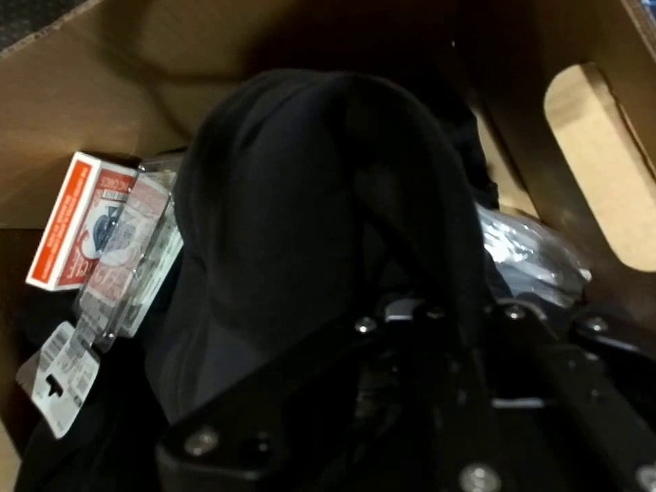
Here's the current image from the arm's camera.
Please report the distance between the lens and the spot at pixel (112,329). The camera is 29.9 centimetres from the spot at pixel (112,329).
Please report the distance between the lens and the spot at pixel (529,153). The camera is 36.9 centimetres from the spot at pixel (529,153).
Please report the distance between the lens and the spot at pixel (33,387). The camera is 33.2 centimetres from the spot at pixel (33,387).
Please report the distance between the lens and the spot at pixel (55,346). The camera is 34.6 centimetres from the spot at pixel (55,346).
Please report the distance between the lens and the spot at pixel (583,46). The camera is 22.2 centimetres from the spot at pixel (583,46).
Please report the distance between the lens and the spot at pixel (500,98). The camera is 37.8 centimetres from the spot at pixel (500,98).
